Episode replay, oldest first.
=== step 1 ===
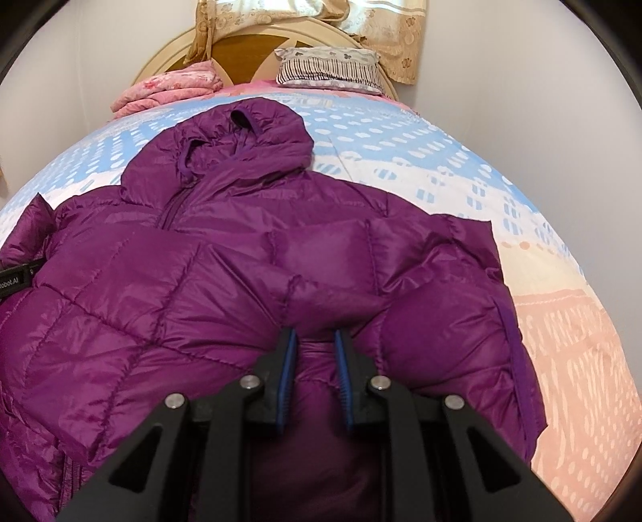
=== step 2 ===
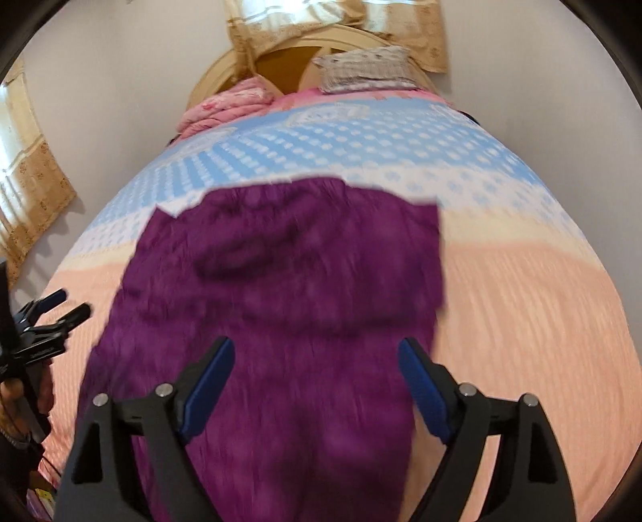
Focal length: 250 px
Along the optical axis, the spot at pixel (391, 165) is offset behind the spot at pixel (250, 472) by 28.9 cm.
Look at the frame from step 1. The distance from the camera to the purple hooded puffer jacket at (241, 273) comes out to 11.9 cm.
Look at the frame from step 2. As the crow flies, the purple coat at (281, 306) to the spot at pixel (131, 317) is 23.3 cm.
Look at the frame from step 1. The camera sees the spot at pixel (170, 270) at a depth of 11.5 cm.
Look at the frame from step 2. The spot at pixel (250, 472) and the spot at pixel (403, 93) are 142.7 cm apart.
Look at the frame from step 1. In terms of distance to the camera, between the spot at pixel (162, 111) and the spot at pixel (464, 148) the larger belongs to the spot at pixel (162, 111).
